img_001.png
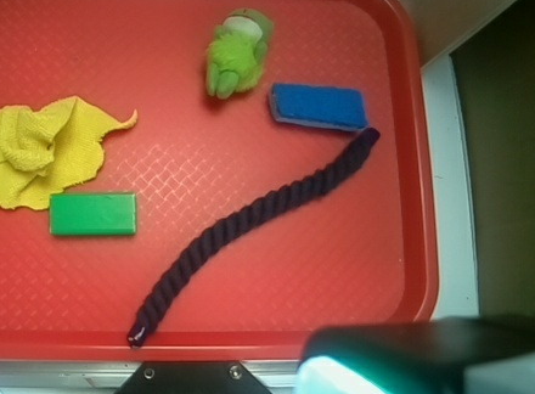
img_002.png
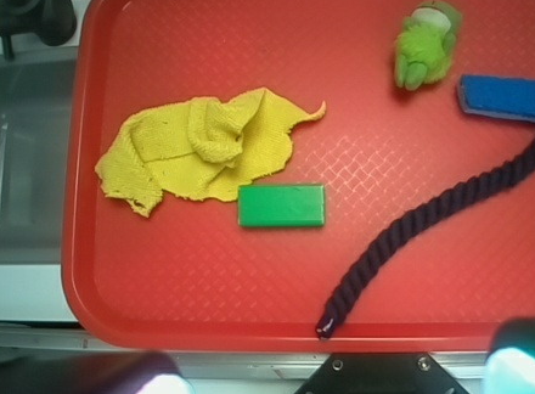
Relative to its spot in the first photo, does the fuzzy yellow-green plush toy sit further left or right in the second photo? right
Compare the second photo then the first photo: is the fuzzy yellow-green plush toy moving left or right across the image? left
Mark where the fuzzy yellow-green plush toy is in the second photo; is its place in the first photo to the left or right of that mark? left
